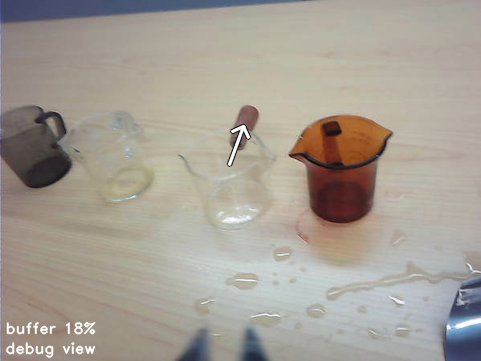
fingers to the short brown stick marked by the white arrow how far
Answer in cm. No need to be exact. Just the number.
24
